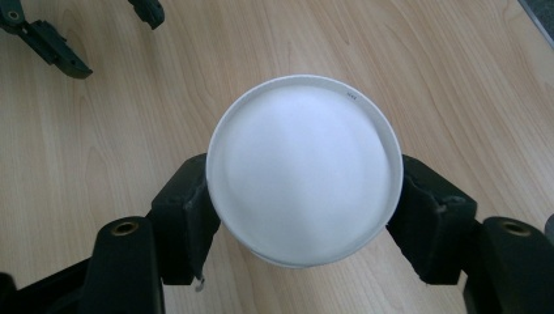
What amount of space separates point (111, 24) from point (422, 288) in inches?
16.15

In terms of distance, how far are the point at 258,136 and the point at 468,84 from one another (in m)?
0.290

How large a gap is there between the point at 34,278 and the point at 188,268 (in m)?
0.275

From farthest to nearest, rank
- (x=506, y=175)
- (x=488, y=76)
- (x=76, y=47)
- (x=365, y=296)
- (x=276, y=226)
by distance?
(x=76, y=47)
(x=488, y=76)
(x=506, y=175)
(x=365, y=296)
(x=276, y=226)

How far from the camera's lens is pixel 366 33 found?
30.1cm

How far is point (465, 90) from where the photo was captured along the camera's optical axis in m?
0.281

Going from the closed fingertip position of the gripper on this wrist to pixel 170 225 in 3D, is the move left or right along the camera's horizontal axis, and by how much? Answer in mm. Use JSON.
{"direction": "left", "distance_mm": 35}

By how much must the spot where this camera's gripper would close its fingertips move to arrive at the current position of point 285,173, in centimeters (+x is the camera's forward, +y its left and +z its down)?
(-3.2, 0.6, -0.4)

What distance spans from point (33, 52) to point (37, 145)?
0.361ft

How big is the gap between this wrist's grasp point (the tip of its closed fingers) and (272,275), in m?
0.162

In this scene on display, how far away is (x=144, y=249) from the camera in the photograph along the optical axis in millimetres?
60

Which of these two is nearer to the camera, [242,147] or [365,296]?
[242,147]

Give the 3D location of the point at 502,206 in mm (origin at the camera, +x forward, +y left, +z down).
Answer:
(253, -204, 43)

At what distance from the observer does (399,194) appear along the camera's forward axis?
0.077 metres

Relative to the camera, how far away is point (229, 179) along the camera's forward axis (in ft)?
0.263

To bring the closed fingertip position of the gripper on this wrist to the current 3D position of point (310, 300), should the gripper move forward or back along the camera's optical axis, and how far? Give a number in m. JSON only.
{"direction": "forward", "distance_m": 0.126}

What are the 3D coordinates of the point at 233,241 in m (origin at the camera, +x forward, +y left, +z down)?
(0.253, 0.038, 0.075)

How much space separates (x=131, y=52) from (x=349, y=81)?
23.5cm

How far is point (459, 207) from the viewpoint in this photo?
6.7cm

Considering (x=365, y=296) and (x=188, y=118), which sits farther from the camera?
(x=188, y=118)

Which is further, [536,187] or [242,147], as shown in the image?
[536,187]

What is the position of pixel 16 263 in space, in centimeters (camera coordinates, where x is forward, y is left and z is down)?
(25.5, 23.5, 9.6)

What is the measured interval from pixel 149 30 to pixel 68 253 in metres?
0.239

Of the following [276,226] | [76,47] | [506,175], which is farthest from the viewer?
[76,47]

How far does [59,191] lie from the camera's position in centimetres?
27.0

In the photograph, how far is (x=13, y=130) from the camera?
28.8 cm

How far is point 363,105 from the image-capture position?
0.272ft
